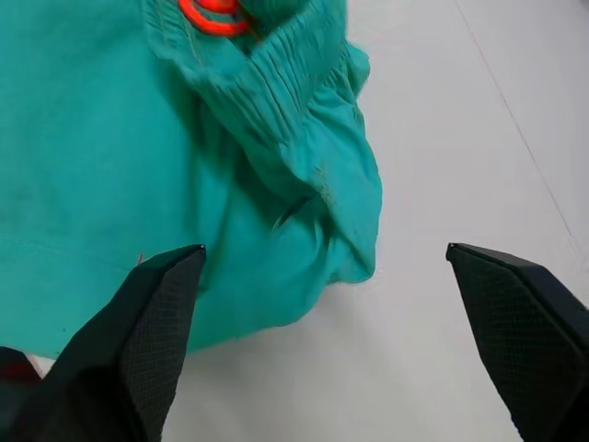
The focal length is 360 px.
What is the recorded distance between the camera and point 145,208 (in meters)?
0.16

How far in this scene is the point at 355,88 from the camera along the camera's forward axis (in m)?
0.21

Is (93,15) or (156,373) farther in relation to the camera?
(93,15)

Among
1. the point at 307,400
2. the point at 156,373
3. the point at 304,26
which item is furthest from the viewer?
the point at 307,400

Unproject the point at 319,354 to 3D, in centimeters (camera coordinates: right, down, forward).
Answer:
(1.8, 8.1, 21.7)

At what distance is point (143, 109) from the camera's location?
0.17 metres

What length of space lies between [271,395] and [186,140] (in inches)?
5.60

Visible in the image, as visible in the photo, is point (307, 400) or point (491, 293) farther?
point (307, 400)

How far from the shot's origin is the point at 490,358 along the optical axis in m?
0.09

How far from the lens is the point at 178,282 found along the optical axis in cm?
8.2

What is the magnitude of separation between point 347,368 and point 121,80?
202 mm

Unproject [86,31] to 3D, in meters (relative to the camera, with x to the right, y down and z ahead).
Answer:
(-0.092, -0.085, 0.162)

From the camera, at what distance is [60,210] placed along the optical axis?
0.498ft

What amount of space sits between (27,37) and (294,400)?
0.22 meters

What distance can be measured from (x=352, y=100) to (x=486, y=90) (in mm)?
241

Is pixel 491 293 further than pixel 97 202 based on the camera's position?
No

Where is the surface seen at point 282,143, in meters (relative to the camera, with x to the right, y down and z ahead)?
(-0.002, -0.028, 0.133)

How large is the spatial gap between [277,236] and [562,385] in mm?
99

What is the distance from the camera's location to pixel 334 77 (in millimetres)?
165

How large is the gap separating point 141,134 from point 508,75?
1.219 ft

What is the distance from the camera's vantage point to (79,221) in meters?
0.15

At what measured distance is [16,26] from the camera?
0.15 meters

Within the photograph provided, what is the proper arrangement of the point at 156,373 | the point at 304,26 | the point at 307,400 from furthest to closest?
1. the point at 307,400
2. the point at 304,26
3. the point at 156,373
